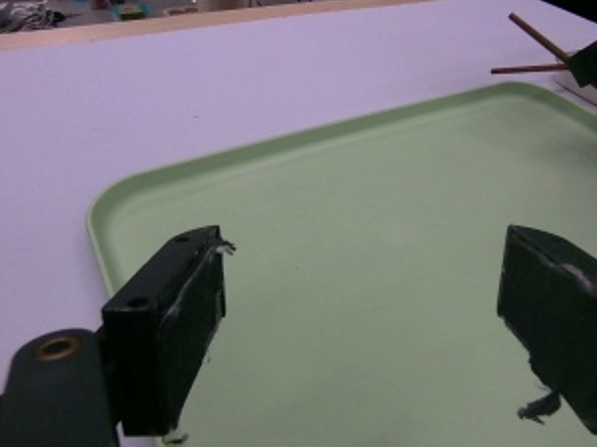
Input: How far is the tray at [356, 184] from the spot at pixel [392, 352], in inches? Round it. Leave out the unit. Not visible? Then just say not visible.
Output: 5
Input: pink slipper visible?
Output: no
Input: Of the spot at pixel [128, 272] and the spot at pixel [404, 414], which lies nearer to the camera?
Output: spot at pixel [404, 414]
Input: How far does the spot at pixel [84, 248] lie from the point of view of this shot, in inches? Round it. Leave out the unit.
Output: 9
